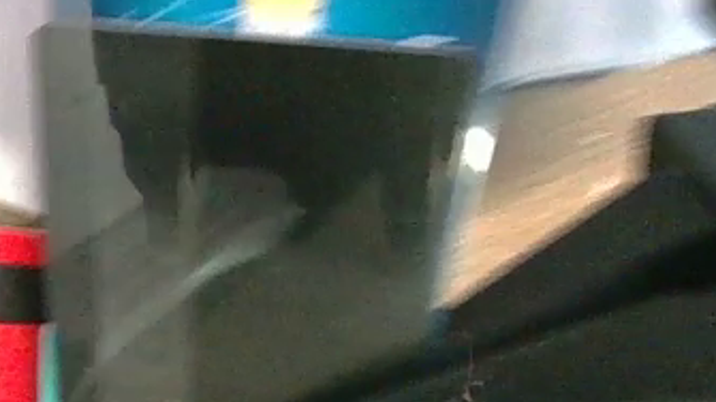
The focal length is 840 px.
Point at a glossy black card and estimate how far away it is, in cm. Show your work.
Pixel: (251, 189)
Edge pixels: (49, 265), (429, 295)
Size in the image = √((429 − 49)² + (295 − 265)²) = 381 px
Real size ≈ 5.3 cm
Depth = focal length × real size / size in the image = 840 × 5.3 / 381 = 11.7 cm
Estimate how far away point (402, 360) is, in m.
0.12
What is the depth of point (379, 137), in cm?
10.8
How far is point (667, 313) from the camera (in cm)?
10.8
